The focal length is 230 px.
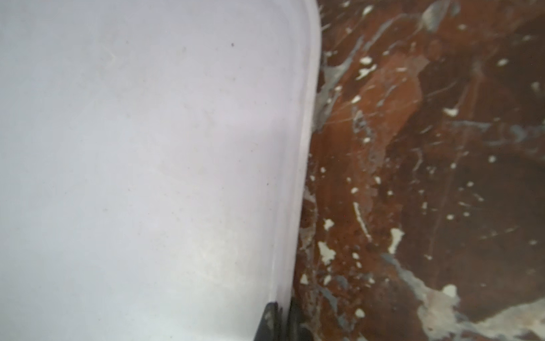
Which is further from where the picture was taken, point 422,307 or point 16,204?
point 16,204

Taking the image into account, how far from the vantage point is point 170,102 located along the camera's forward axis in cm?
9.6

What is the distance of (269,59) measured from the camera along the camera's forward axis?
0.299 ft

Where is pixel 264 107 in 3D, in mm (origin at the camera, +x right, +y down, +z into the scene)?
(-3, -23, 93)

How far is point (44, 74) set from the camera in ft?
0.34

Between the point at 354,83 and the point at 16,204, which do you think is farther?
the point at 16,204

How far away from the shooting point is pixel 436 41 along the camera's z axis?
3.22 inches

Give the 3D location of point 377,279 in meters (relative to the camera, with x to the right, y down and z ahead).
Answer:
(0.044, 0.043, 0.092)

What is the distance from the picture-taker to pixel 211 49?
3.64 inches

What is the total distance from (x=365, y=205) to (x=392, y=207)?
0.41 inches

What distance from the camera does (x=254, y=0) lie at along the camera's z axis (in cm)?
9.1

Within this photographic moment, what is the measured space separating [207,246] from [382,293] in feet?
0.25

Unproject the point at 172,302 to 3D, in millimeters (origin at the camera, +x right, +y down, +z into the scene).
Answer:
(-46, 58, 104)

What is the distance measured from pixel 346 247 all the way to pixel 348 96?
5.7cm

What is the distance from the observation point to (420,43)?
3.25 inches

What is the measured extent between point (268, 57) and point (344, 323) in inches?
4.30

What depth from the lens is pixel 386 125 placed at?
0.285 ft

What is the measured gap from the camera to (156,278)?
0.10 metres

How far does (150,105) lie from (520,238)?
0.15m

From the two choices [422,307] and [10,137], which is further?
[10,137]

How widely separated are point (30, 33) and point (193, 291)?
12.6 centimetres
